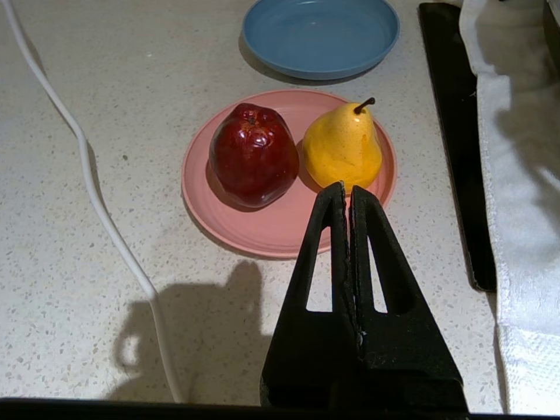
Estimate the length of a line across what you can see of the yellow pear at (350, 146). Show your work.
True size ≈ 6.1 cm
Edges: (302, 154), (379, 142)
Size in pixels = √((379 − 302)² + (154 − 142)²) = 78 px
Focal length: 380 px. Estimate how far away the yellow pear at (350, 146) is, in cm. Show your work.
Depth = focal length × true size / size in pixels = 380 × 6.1 / 78 = 29.7 cm
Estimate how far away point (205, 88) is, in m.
0.401
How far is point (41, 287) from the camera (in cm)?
27.9
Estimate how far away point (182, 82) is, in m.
0.406
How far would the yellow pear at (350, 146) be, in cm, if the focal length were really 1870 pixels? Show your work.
Depth = focal length × true size / size in pixels = 1870 × 6.1 / 78 = 146.2 cm
